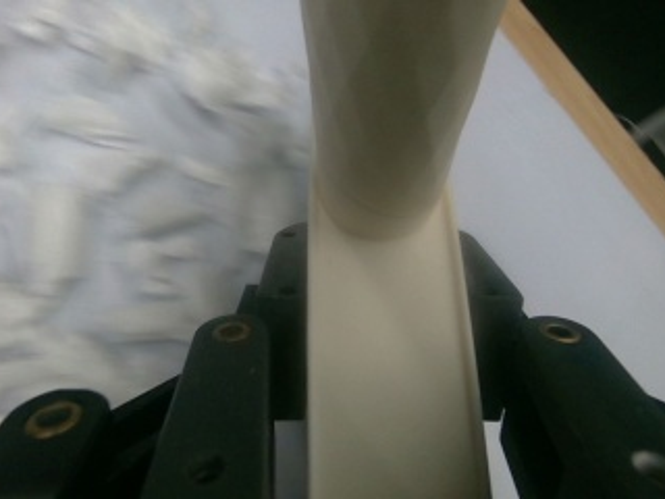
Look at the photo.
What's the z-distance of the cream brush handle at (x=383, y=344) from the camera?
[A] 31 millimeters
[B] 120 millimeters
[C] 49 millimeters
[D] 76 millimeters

D

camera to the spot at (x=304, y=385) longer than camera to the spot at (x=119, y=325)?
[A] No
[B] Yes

A

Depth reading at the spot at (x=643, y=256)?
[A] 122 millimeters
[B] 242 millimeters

B

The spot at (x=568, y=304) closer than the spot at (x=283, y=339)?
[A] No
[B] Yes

A

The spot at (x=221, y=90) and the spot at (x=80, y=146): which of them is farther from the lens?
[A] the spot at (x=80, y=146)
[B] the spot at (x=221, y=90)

B

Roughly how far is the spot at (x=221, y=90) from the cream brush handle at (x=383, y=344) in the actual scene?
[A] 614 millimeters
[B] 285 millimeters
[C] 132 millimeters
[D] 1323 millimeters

C

